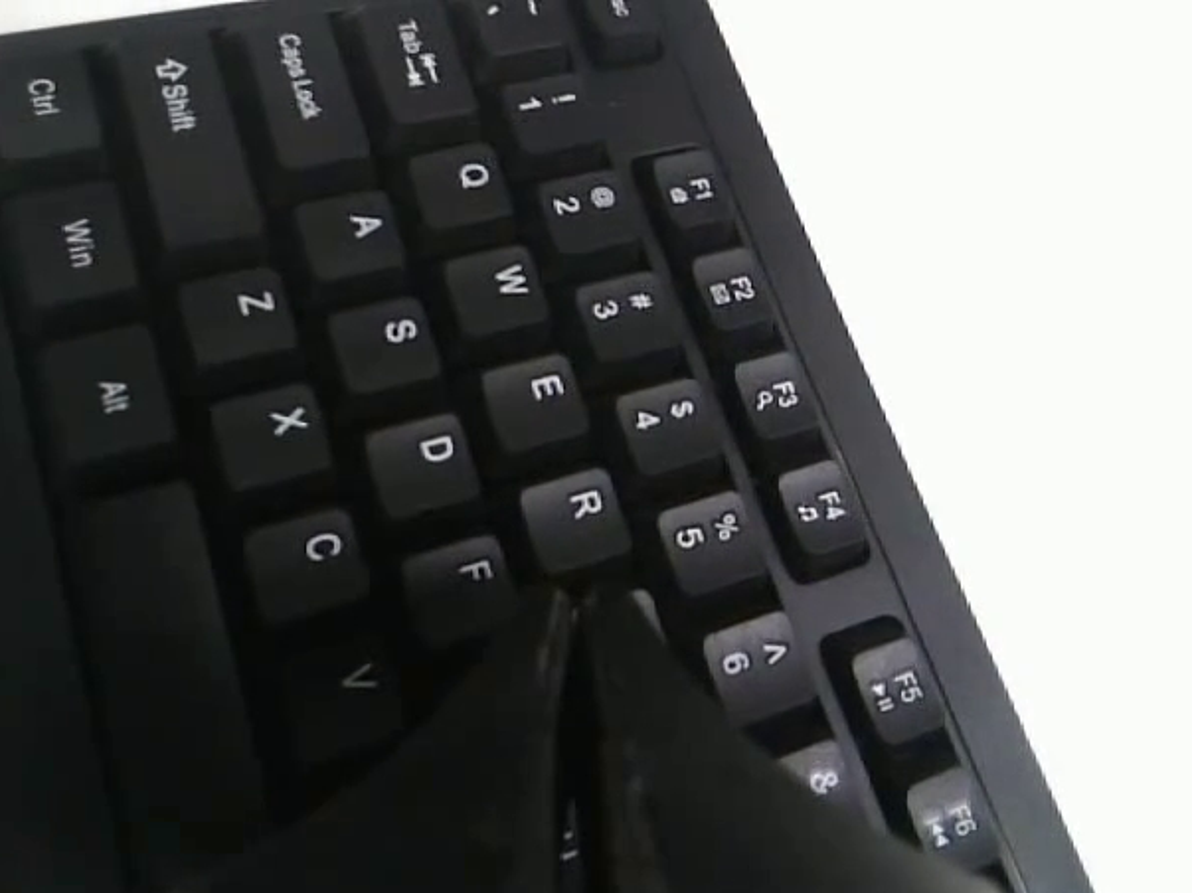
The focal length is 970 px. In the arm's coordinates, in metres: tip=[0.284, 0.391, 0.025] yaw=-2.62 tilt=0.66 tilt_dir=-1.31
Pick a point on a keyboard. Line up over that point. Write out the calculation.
Keyboard: pixel (354, 321)
Going straight down, the gripper lands at: (542, 708)
Gap right in the picture ≈ -0.030 m
Gap up in the picture ≈ 0.056 m
Picture right, in the arm's axes = (cos(yaw), sin(yaw)) = (cos(-2.62), sin(-2.62)) = (-0.867, -0.498)
Picture up, in the arm's axes = (-sin(yaw), cos(yaw)) = (0.498, -0.867)
Move = gap right × picture right + gap up × picture up = -0.030 × (-0.867, -0.498) + 0.056 × (0.498, -0.867) = (0.054, -0.034) m
New position = tip + move = (0.284, 0.391) + (0.054, -0.034) = (0.338, 0.357) m
Length of the move = √(0.054² + (-0.034)²) = 0.064 m
Lined up before the move (within 0.02 m)? 0.064 ≥ 0.02, so no
